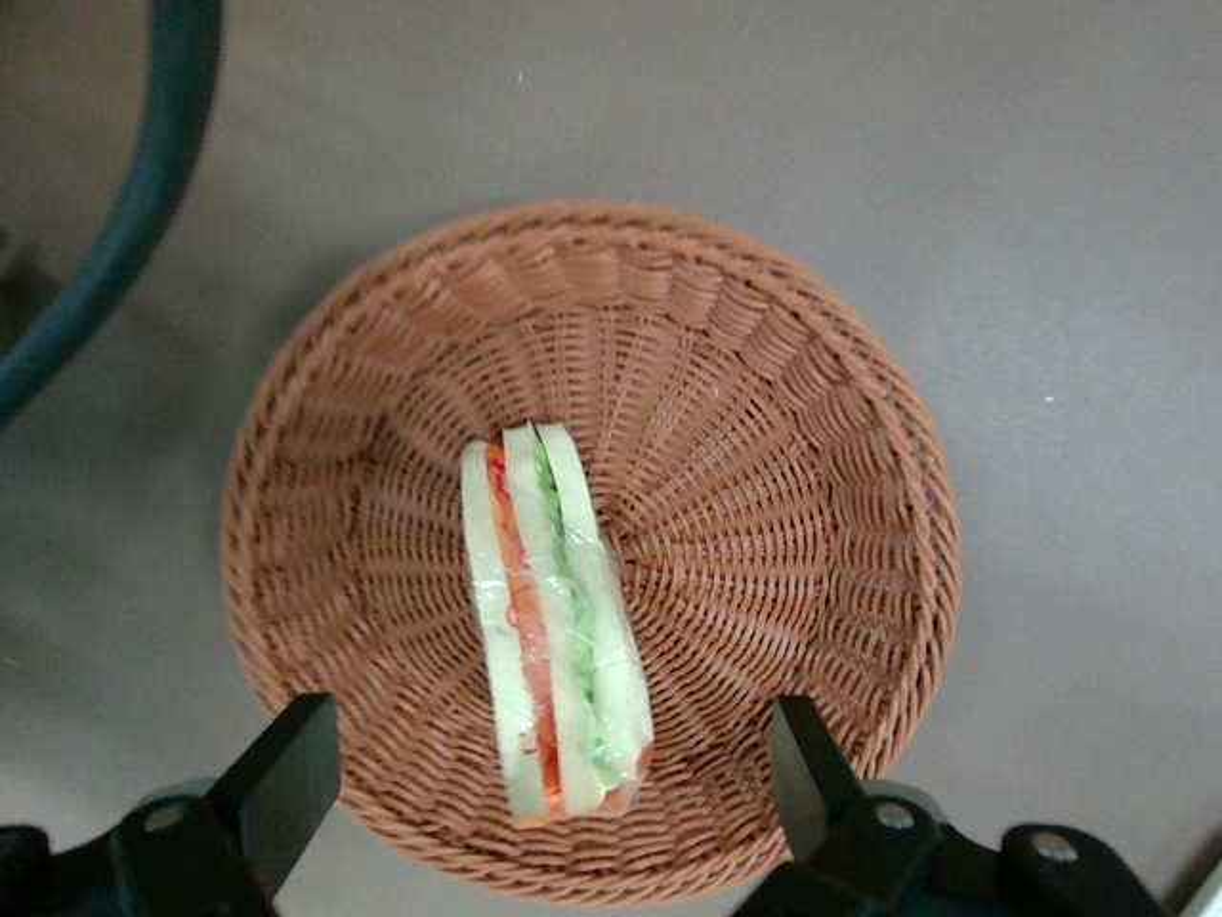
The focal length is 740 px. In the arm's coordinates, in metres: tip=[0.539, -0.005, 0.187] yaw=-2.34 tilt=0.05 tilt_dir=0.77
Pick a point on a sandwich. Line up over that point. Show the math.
Sandwich: at (550, 631)
Going straight down, the gripper lands at: (599, 556)
Gap right in the image ≈ -0.015 m
Gap up in the image ≈ -0.020 m
Image right, in the arm's axes = (cos(yaw), sin(yaw)) = (cos(-2.34), sin(-2.34)) = (-0.696, -0.718)
Image up, in the arm's axes = (-sin(yaw), cos(yaw)) = (0.718, -0.696)
Move = gap right · image right + gap up · image up = -0.015 · (-0.696, -0.718) + (-0.020) · (0.718, -0.696) = (-0.004, 0.025) m
Target = tip + move = (0.539, -0.005) + (-0.004, 0.025) = (0.535, 0.020) m
Length of the move = √((-0.004)² + 0.025²) = 0.025 m
Already lined up (within 0.02 m)? 0.025 ≥ 0.02, so no
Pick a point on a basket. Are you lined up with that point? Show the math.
Basket: at (802, 478)
Going straight down, the gripper lands at: (599, 556)
Gap right in the image ≈ 0.086 m
Gap up in the image ≈ 0.021 m
Image right, in the arm's axes = (cos(yaw), sin(yaw)) = (cos(-2.34), sin(-2.34)) = (-0.696, -0.718)
Image up, in the arm's axes = (-sin(yaw), cos(yaw)) = (0.718, -0.696)
Move = gap right · image right + gap up · image up = 0.086 · (-0.696, -0.718) + 0.021 · (0.718, -0.696) = (-0.045, -0.076) m
Target = tip + move = (0.539, -0.005) + (-0.045, -0.076) = (0.494, -0.081) m
Length of the move = √((-0.045)² + (-0.076)²) = 0.088 m
Lined up (within 0.02 m)? 0.088 ≥ 0.02, so no
